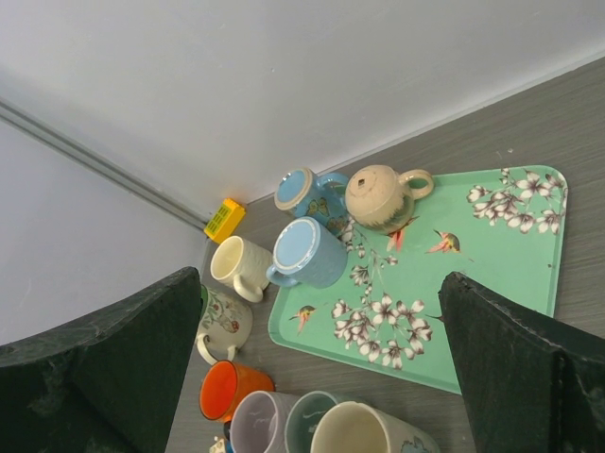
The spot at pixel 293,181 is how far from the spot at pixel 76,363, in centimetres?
62.7 centimetres
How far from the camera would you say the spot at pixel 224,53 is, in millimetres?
666 millimetres
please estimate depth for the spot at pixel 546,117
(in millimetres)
563 millimetres
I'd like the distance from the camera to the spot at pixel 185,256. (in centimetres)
105.0 centimetres
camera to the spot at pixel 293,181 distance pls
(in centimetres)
69.6 centimetres
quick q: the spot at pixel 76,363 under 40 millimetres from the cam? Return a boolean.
False
